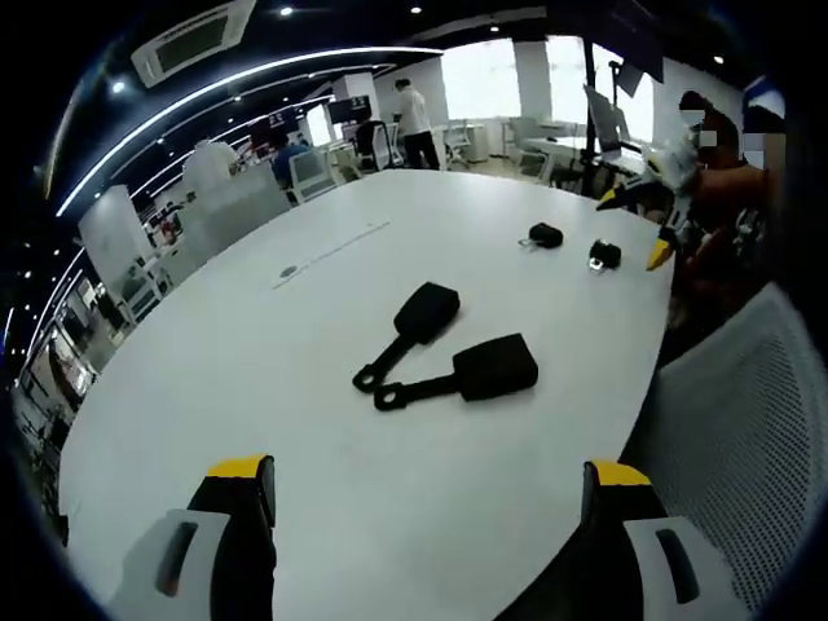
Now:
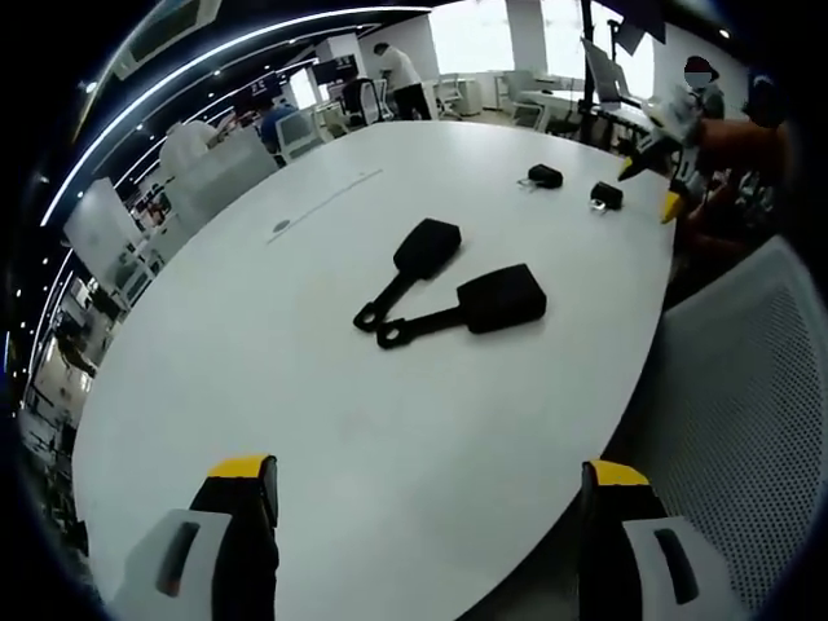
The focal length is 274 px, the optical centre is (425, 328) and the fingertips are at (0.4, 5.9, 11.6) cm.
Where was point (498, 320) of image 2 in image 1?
[491, 388]
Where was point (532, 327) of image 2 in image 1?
[523, 396]
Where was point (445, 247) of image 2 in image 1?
[444, 313]
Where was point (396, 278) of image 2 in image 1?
[395, 341]
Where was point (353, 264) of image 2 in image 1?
[356, 321]
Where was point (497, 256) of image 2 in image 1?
[494, 322]
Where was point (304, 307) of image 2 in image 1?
[305, 358]
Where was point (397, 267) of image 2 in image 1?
[397, 330]
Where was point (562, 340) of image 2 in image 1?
[551, 408]
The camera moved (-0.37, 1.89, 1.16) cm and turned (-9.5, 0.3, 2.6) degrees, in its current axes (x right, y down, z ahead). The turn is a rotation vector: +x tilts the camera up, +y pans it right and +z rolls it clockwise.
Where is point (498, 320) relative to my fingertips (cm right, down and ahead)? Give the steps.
Same point in image 1: (491, 388)
Lens distortion: too large to triangulate
Estimated depth ≈ 23.1 cm
Right of the camera = (x - centre x) · depth / focal length = (498 - 425) · 23.1 / 274 = 6.2 cm
Down from the camera = (y - centre y) · depth / focal length = (320 - 328) · 23.1 / 274 = -0.7 cm
Offset = (right, down, depth) - fingertips = (6.2, -0.7, 23.1) - (0.4, 5.9, 11.6) = (5.8, -6.6, 11.5) cm
Between the fingers? no
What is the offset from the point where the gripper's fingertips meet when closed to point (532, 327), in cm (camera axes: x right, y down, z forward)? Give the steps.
Same point in image 1: (523, 396)
Lens distortion: too large to triangulate
Estimated depth ≈ 23.5 cm
Right of the camera ≈ 9.7 cm
Down from the camera ≈ -0.1 cm
Offset = (right, down, depth) - fingertips = (9.7, -0.1, 23.5) - (0.4, 5.9, 11.6) = (9.3, -6.0, 11.9) cm
Between the fingers? no
